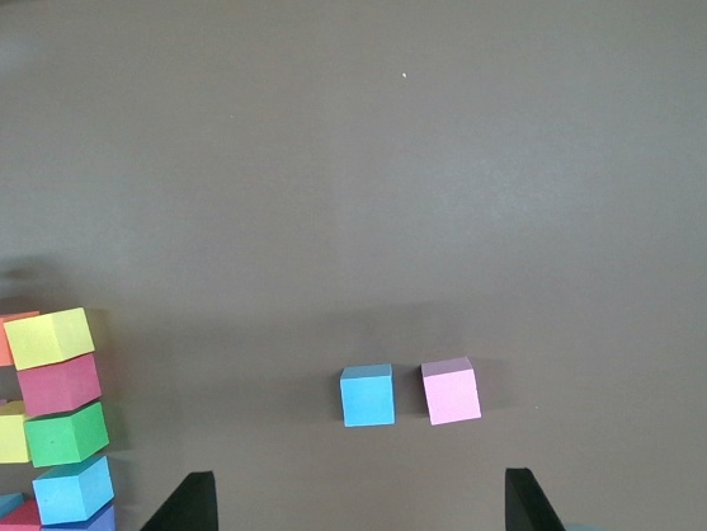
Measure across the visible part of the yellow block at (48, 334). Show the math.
Actual span ≈ 5.8 cm
Opposite edges: (44, 315), (54, 363)
Apparent span = sqrt((54 - 44)^2 + (363 - 315)^2) = 49 px
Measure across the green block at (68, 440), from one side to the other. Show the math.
Actual span ≈ 6.1 cm
Opposite edges: (62, 415), (74, 461)
Apparent span = sqrt((74 - 62)^2 + (461 - 415)^2) = 48 px
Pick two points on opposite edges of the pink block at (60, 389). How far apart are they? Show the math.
Actual span ≈ 5.8 cm
Opposite edges: (55, 365), (66, 411)
Apparent span = sqrt((66 - 55)^2 + (411 - 365)^2) = 47 px
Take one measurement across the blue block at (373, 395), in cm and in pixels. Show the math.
Actual span ≈ 6.1 cm
Opposite edges: (342, 397), (393, 394)
Apparent span = sqrt((393 - 342)^2 + (397 - 394)^2) = 51 px
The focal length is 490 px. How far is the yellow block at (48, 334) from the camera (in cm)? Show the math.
Distance from the camera = focal length * actual span / apparent span = 490 * 5.8 / 49 = 58.0 cm
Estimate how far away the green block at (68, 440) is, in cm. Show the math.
Distance from the camera = focal length * actual span / apparent span = 490 * 6.1 / 48 = 62.3 cm
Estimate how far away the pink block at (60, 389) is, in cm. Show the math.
Distance from the camera = focal length * actual span / apparent span = 490 * 5.8 / 47 = 60.5 cm
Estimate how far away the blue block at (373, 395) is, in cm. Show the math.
Distance from the camera = focal length * actual span / apparent span = 490 * 6.1 / 51 = 58.6 cm
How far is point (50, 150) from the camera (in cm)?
62.5
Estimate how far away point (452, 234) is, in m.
0.618
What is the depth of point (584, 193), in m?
0.605
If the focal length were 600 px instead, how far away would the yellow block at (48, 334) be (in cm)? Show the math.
Distance from the camera = focal length * actual span / apparent span = 600 * 5.8 / 49 = 71.0 cm
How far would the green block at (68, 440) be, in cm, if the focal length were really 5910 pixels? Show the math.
Distance from the camera = focal length * actual span / apparent span = 5910 * 6.1 / 48 = 751.1 cm
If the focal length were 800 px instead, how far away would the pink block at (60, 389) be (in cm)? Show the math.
Distance from the camera = focal length * actual span / apparent span = 800 * 5.8 / 47 = 98.7 cm
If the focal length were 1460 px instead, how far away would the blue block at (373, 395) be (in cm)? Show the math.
Distance from the camera = focal length * actual span / apparent span = 1460 * 6.1 / 51 = 174.6 cm
